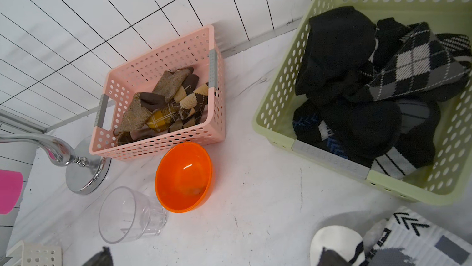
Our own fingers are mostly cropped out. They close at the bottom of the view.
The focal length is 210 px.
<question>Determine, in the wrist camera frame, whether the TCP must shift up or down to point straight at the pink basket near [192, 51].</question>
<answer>up</answer>
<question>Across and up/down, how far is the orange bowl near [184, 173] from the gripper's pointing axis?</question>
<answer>left 2.3 in, then down 5.3 in</answer>
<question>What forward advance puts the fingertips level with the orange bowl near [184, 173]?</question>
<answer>10.4 in</answer>
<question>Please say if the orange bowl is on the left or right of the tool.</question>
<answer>left</answer>
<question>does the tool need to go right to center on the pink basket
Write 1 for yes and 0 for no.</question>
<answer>0</answer>
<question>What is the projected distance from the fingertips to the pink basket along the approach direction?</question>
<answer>17.1 in</answer>
